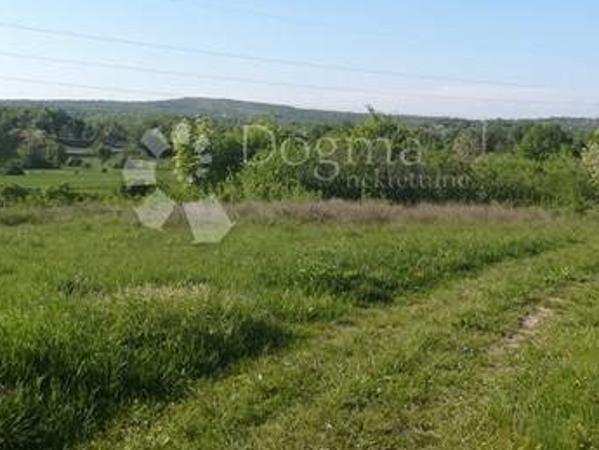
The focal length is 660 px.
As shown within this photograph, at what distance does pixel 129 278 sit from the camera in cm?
979

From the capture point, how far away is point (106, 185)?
53.0 m

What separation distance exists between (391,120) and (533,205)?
12007mm

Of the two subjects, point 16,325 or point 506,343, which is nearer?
point 16,325

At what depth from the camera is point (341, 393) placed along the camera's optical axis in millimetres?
5380

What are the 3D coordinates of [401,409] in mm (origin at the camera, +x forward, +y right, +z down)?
(5160, 789, 1410)

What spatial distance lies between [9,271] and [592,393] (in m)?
9.35

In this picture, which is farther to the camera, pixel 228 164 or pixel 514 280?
pixel 228 164

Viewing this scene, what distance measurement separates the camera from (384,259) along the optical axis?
37.4 ft

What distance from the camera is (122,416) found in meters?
5.03

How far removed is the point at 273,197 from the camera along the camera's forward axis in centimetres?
2874

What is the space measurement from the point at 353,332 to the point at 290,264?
3234 millimetres

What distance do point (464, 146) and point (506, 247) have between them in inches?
1084

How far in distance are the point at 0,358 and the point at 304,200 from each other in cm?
2119

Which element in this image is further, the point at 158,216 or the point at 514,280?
the point at 158,216

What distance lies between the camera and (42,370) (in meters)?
5.13

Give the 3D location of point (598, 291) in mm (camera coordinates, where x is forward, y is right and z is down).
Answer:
(10007, 4507, 983)

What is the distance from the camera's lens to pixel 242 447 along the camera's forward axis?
4451 millimetres

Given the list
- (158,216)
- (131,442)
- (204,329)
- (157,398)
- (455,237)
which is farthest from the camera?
(158,216)

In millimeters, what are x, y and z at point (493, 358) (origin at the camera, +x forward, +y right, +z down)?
(6606, 1926, 1315)

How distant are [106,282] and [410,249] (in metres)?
5.91

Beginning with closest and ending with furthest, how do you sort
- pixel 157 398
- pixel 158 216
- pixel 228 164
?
pixel 157 398 → pixel 158 216 → pixel 228 164

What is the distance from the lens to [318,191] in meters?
29.5
